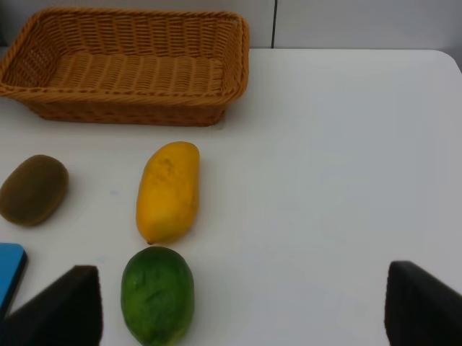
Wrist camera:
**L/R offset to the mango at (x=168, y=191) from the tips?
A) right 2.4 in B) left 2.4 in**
B

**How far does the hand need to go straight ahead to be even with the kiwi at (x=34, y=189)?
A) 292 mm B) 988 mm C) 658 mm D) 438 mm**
A

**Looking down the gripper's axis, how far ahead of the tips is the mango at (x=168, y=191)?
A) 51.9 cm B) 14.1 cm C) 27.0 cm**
C

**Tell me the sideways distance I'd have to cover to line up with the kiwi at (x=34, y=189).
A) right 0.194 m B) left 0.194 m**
B

